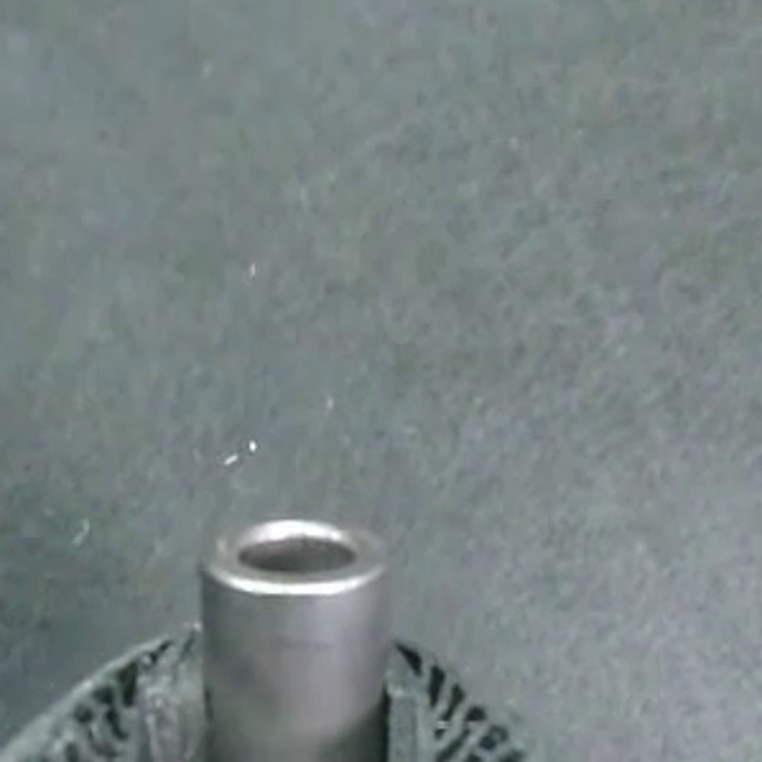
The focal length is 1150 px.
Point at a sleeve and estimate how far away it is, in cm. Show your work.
Position in the image: (291, 704)
Edge pixels: (207, 714), (383, 714)
Apparent size = 383 - 207 = 176 px
Real size ≈ 1.8 cm
Depth = focal length * real size / apparent size = 1150 * 1.8 / 176 = 11.8 cm
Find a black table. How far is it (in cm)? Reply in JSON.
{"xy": [668, 261], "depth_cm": 18.5}
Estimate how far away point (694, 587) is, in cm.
18.1
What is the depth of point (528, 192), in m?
0.184
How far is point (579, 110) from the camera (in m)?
0.186
